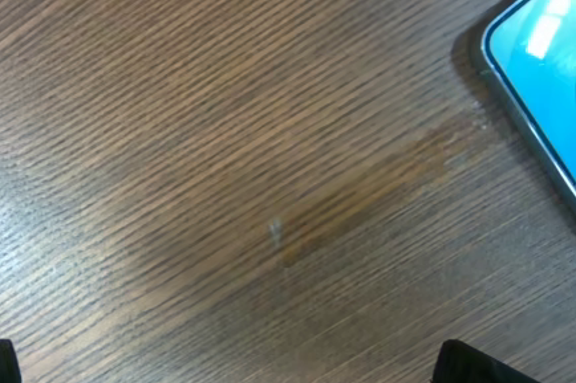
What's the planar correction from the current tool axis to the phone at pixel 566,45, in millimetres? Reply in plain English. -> In gripper coordinates, pointing the fingers straight at the phone at pixel 566,45 calls for a shift of 111 millimetres right and 59 millimetres up.
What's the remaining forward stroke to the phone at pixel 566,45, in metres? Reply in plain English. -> In the pointing direction, the distance still to close between the jaws and the phone at pixel 566,45 is 0.079 metres.
